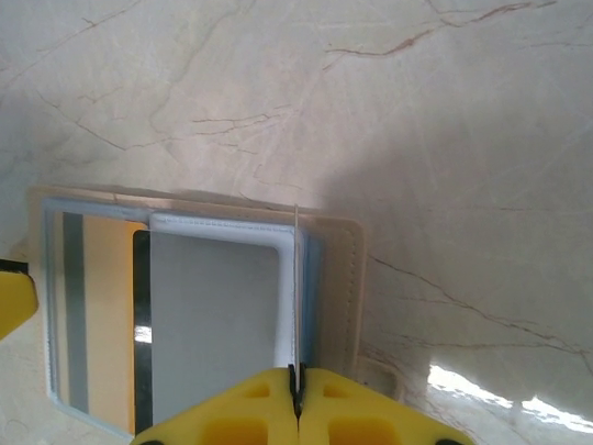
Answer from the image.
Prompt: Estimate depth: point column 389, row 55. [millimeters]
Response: ~118 millimeters

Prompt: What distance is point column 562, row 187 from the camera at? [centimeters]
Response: ~10.2 centimeters

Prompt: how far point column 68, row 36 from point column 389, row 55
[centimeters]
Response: ~13.7 centimeters

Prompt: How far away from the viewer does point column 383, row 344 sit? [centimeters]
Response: ~12.7 centimeters

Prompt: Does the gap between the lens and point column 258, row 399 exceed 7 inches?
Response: no

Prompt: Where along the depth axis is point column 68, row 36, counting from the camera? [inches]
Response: ~7.0 inches

